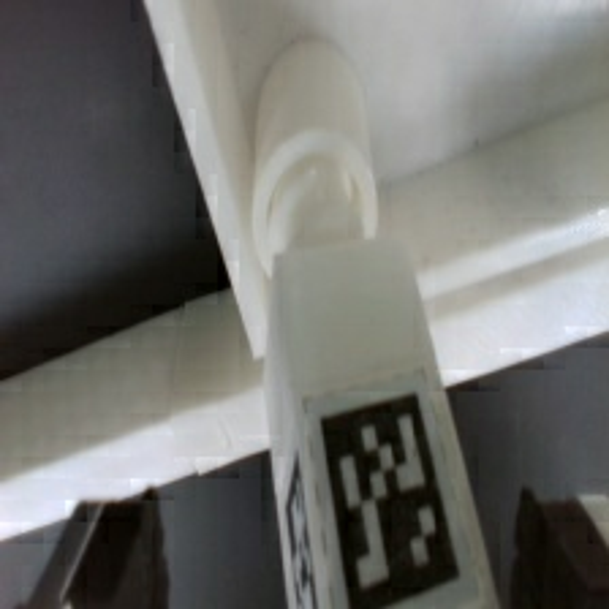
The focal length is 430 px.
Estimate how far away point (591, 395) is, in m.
0.205
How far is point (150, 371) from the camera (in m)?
0.154
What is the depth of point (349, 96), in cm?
11.6
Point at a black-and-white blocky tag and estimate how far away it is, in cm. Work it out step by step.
Location: (395, 536)
Edges: (335, 515), (438, 491)
Size in pixels = √((438 - 335)² + (515 - 491)²) = 106 px
Physical size ≈ 2.0 cm
Depth = focal length × physical size / size in pixels = 430 × 2.0 / 106 = 8.1 cm
